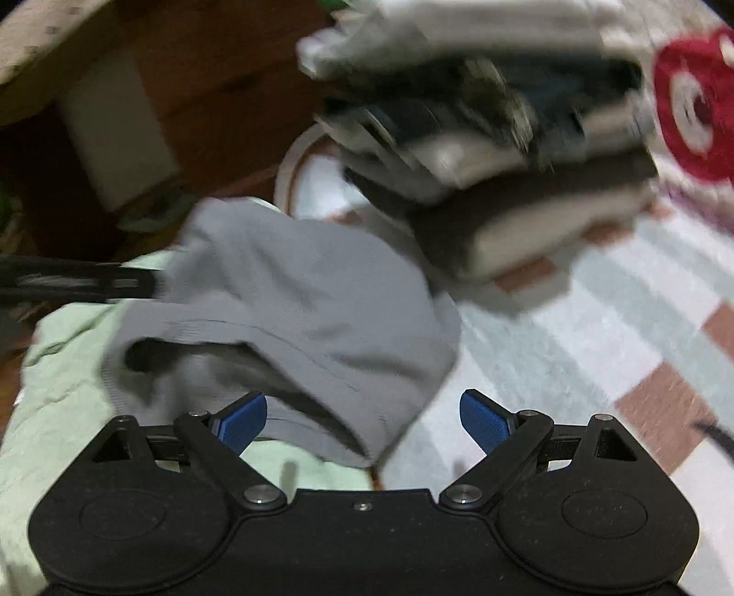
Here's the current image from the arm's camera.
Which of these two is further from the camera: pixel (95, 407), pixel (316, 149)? Pixel (316, 149)
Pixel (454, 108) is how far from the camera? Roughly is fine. 19cm
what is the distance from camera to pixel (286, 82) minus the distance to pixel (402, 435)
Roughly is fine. 29cm
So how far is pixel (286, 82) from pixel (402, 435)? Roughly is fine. 60cm
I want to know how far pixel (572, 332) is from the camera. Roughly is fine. 23cm
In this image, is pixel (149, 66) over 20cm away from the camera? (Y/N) Y
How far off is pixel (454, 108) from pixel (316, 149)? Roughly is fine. 42cm
